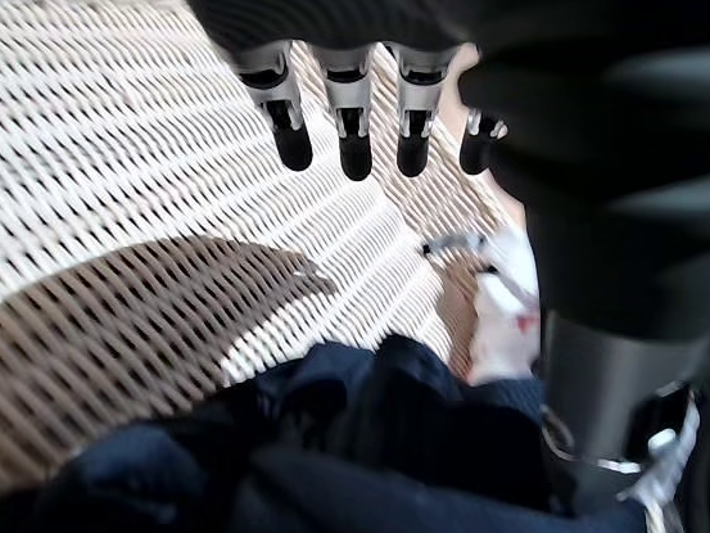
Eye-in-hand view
Prompt: The spot at pixel <73, 437> or the spot at pixel <34, 171>: which one is farther away from the camera?
Response: spot at pixel <34, 171>

Prompt: What's the z-distance of the spot at pixel <131, 332> from the camera, in millimeters?
Response: 157

Prompt: please estimate depth for the spot at pixel <225, 50>
(Unit: millimeters)
Response: 92

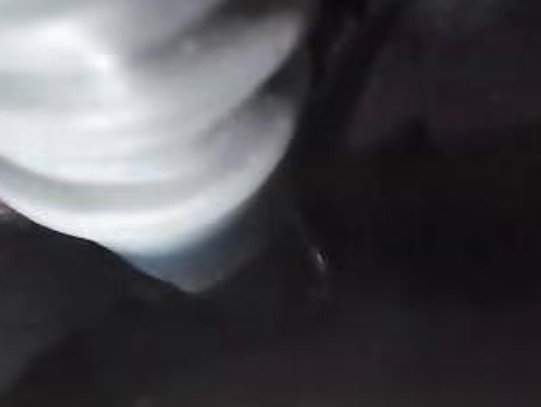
Prompt: The spot at pixel <83, 281> or the spot at pixel <129, 104>: which one is farther away from the camera?
Response: spot at pixel <83, 281>

Prompt: What's the z-distance of the spot at pixel <289, 60> from the camera, in millimeters?
Response: 73

Prompt: please estimate depth for the spot at pixel <23, 252>
(Unit: millimeters)
Response: 94

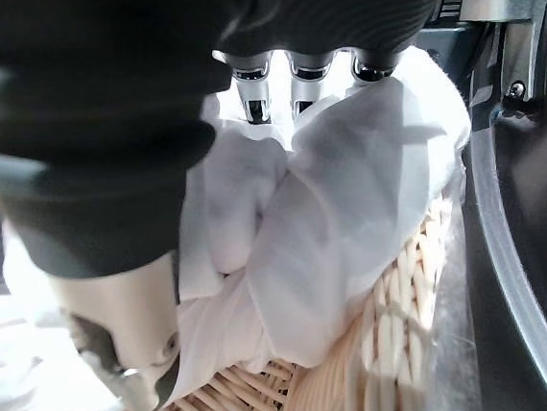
Prompt: What's the z-distance of the spot at pixel <377, 396> from the camera, in millimeters?
Response: 101

Prompt: please estimate depth for the spot at pixel <359, 371>
(Unit: millimeters)
Response: 106

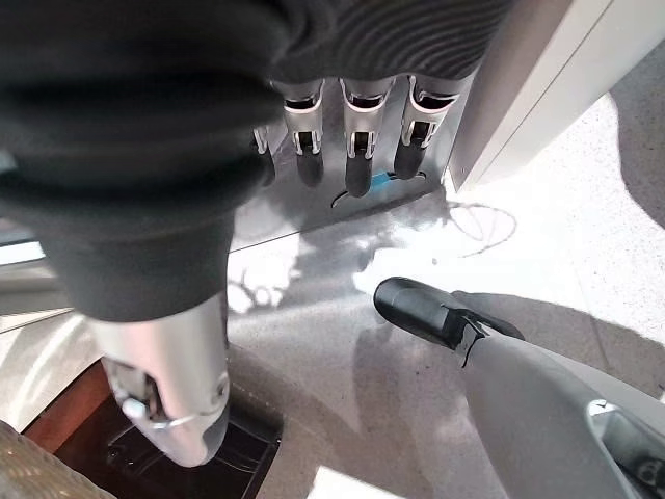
Prompt: What's the z-distance of the spot at pixel <383, 477> from the camera, in millimeters?
Response: 518

Prompt: please estimate depth for the spot at pixel <424, 324>
(Unit: millimeters)
Response: 465

